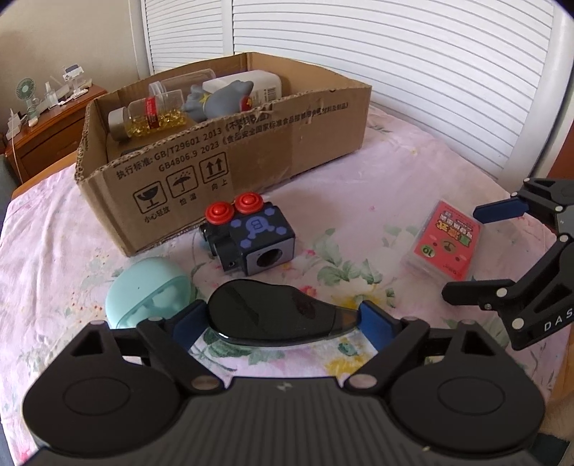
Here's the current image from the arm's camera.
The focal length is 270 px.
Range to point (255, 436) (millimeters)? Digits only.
43
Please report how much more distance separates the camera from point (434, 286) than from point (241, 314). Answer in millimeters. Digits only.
31
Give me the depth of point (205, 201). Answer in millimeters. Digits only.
187
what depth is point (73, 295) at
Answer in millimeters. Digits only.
152
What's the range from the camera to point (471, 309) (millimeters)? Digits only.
151
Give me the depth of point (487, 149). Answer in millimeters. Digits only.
356
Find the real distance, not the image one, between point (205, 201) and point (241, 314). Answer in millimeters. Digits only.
93
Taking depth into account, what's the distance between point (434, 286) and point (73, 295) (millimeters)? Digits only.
265
